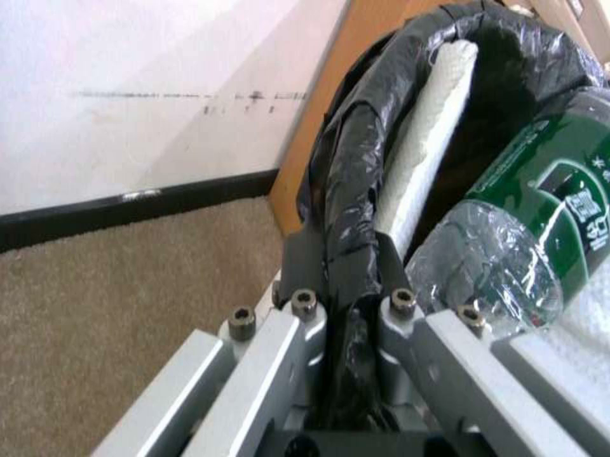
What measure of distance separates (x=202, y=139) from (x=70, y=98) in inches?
6.89

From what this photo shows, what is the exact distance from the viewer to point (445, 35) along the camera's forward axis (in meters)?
0.131

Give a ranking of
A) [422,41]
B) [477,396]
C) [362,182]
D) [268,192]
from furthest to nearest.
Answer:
[268,192]
[422,41]
[362,182]
[477,396]

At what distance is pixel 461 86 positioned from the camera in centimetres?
12.5

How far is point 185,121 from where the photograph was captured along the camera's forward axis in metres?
0.440

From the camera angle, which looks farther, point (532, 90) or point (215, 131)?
point (215, 131)

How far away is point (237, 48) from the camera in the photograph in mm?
405

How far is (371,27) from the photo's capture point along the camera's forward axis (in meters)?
0.425

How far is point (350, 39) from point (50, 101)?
14.89 inches

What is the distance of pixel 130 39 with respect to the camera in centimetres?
32.7

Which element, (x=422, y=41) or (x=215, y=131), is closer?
(x=422, y=41)

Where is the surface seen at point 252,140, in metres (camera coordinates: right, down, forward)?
(-0.090, -0.115, 0.547)

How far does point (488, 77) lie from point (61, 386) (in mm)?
500

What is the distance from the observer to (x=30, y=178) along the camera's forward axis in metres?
0.375

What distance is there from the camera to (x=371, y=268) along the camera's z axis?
9.6 cm

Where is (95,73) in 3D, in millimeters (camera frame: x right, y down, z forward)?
(-225, -125, 332)

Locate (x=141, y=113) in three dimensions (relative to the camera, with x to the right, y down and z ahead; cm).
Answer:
(-20.8, -10.9, 39.4)

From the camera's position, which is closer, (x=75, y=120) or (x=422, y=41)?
(x=422, y=41)

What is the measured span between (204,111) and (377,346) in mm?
420

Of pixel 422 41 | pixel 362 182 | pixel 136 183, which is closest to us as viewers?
pixel 362 182

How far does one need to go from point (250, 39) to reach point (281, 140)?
0.197 meters

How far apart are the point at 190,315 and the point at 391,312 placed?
46.3 cm

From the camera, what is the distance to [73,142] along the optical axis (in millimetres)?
372
